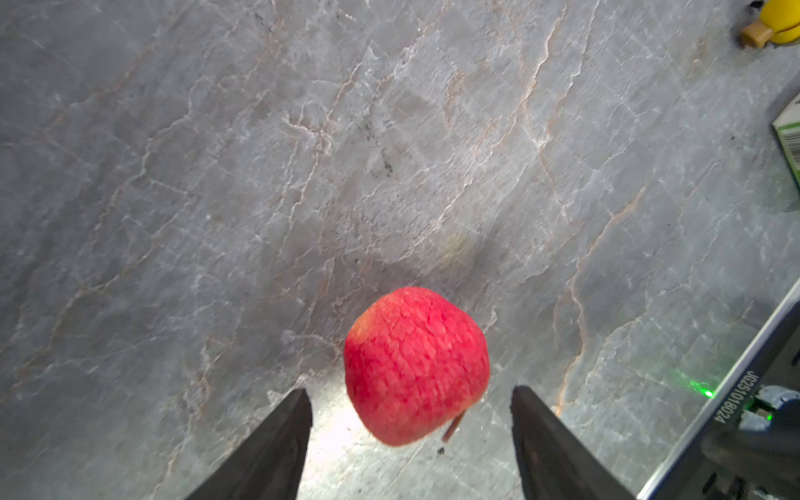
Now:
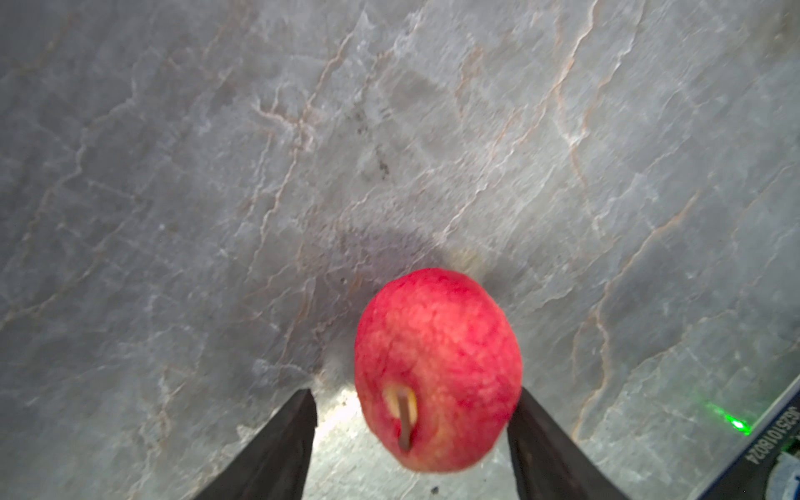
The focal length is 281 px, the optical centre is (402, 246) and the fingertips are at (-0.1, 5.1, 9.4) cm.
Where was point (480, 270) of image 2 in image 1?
[471, 251]
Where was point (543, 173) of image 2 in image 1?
[517, 170]
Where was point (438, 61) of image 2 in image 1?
[429, 83]
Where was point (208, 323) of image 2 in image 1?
[244, 299]
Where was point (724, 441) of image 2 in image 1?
[693, 403]
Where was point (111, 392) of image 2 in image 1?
[161, 361]
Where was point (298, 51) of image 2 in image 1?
[318, 76]
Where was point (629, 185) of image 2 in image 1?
[588, 179]
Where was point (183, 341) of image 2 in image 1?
[223, 315]
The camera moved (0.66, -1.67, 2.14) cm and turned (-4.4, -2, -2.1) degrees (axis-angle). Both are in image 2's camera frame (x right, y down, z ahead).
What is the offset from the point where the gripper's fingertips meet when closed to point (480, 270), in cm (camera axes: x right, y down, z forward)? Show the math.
Match in image 1: (471, 251)
Lens distortion: small
With the camera's turn undone = (471, 251) rotated by (4.4, 2, 2.1) degrees = (482, 232)
Shift in y = 232 - 270 = -38 px
Pixels from centre = 232 - 246 = -14 px
Depth = (focal length * move down - pixels from centre * move ahead) / shift = (281 * (-1.67) - (-14) * 2.14) / (-38) = (-469.27 - (-29.96)) / (-38) = -439.31 / (-38) = 11.6 cm
Right of the camera = (x - centre x) * depth / focal length = (480 - 402) * 11.6 / 281 = 3.2 cm
Down from the camera = (y - centre y) * depth / focal length = (270 - 246) * 11.6 / 281 = 1.0 cm
Offset = (right, down, depth) - fingertips = (3.2, 1.0, 11.6) - (-0.1, 5.1, 9.4) = (3.3, -4.1, 2.2) cm
Would the fingertips close on that exact spot? no
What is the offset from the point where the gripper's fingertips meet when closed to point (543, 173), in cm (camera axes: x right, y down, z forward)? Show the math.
Match in image 1: (517, 170)
Lens distortion: small
With the camera's turn undone = (517, 170) rotated by (4.4, 2, 2.1) degrees = (535, 150)
Shift in y = 150 - 173 = -23 px
Pixels from centre = 150 - 246 = -96 px
Depth = (focal length * move down - pixels from centre * move ahead) / shift = (281 * (-1.67) - (-96) * 2.14) / (-23) = (-469.27 - (-205.44)) / (-23) = -263.83 / (-23) = 11.5 cm
Right of the camera ≈ 5.8 cm
Down from the camera ≈ -2.8 cm
Offset = (right, down, depth) - fingertips = (5.8, -2.8, 11.5) - (-0.1, 5.1, 9.4) = (5.9, -7.9, 2.1) cm
Would the fingertips close on that exact spot? no
